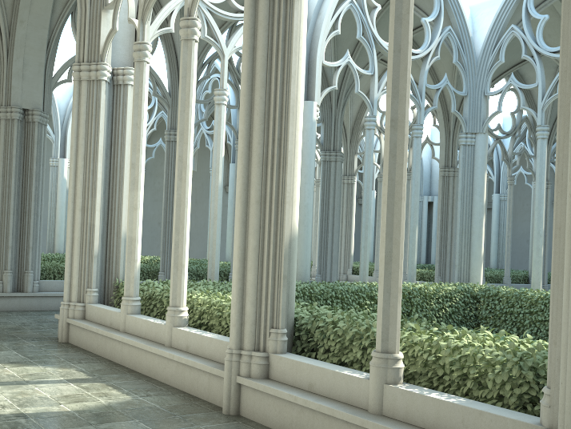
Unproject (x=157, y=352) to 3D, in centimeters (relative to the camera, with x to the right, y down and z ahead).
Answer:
(-141, 151, 766)

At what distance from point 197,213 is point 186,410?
24881mm

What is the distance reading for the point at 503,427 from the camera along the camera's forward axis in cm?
433

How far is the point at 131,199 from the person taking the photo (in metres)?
8.97

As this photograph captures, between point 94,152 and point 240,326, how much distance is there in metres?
4.82

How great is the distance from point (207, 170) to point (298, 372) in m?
25.9

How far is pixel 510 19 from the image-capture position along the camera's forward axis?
15216 mm

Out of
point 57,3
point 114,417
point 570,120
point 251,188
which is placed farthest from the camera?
point 57,3

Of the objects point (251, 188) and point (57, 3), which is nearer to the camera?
point (251, 188)

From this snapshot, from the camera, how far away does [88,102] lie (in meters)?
10.2

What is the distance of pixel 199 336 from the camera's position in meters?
7.33

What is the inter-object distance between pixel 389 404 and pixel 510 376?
847 millimetres

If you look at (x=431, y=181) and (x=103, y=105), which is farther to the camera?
(x=431, y=181)

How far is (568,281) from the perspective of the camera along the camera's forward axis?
391cm

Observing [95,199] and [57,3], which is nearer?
[95,199]

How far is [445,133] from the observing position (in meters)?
21.8

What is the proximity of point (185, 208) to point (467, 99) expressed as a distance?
9118 mm

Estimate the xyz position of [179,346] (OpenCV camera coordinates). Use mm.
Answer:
(-1159, 1449, 7670)

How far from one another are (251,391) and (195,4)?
4.36 meters

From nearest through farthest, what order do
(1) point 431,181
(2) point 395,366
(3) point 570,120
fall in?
(3) point 570,120 < (2) point 395,366 < (1) point 431,181

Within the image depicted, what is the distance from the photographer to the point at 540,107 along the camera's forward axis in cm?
1406

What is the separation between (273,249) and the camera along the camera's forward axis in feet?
20.9

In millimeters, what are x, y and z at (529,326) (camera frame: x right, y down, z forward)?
(4305, 1996, 12814)
